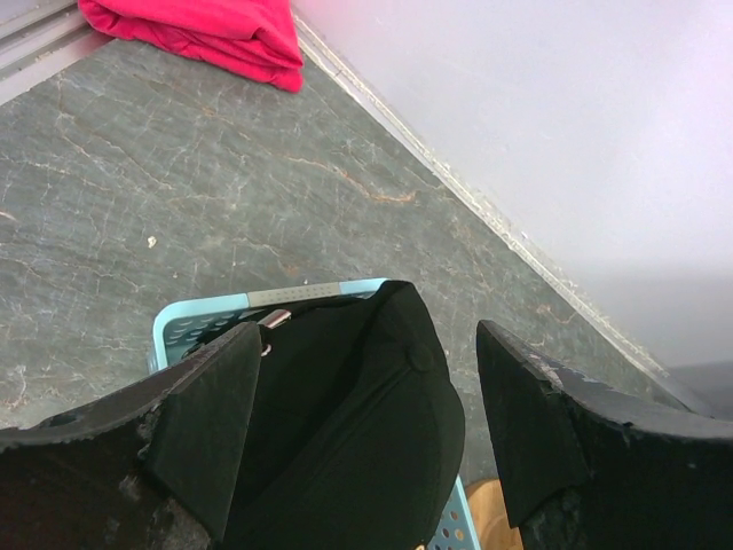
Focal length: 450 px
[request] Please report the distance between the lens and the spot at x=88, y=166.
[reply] It's roughly 14.4 inches from the lens.
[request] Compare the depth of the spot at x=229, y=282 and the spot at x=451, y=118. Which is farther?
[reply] The spot at x=451, y=118 is further.
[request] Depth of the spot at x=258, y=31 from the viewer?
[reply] It's 17.8 inches away.
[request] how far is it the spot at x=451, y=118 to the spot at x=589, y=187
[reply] Roughly 7.7 inches.
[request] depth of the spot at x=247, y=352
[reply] Maybe 5.2 inches.
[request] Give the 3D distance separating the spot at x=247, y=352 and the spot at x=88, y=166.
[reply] ~12.9 inches
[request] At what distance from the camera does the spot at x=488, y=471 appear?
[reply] Estimated at 19.6 inches.
